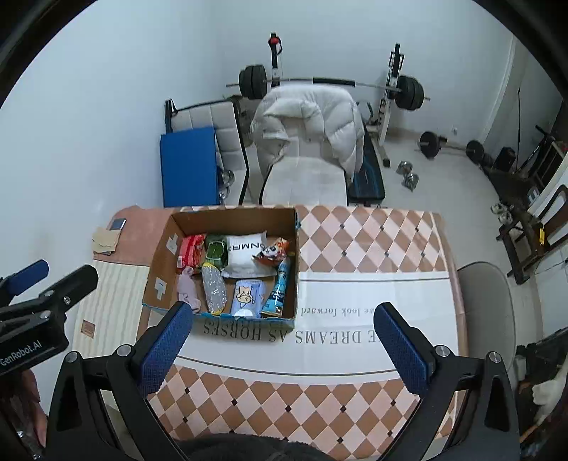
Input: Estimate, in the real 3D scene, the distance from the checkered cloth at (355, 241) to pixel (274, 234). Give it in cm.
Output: 21.6
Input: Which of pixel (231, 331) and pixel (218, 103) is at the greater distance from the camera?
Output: pixel (218, 103)
